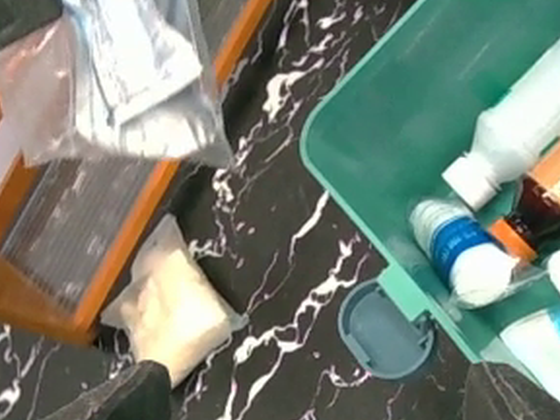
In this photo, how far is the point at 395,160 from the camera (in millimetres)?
414

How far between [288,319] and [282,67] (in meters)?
0.198

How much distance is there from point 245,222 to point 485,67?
21.2cm

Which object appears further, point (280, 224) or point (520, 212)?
point (280, 224)

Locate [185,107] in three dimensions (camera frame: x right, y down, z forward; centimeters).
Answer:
(-2.7, -2.9, 22.8)

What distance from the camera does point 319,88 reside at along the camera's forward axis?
1.814ft

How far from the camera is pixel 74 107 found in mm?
237

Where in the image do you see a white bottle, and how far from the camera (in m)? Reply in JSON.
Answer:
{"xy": [531, 107], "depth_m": 0.395}

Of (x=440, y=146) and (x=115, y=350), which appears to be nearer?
(x=440, y=146)

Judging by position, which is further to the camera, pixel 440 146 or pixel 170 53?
pixel 440 146

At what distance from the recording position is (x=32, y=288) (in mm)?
647

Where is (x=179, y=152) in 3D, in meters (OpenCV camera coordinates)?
(-0.029, -0.016, 0.231)

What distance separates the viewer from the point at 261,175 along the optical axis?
0.555 metres

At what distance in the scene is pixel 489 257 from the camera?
35.1cm

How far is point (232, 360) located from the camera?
50.8 centimetres

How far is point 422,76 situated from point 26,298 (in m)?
0.361

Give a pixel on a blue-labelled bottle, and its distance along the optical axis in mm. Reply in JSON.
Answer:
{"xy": [463, 247], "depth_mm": 359}

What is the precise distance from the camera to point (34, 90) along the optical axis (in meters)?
0.246

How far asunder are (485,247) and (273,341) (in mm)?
185
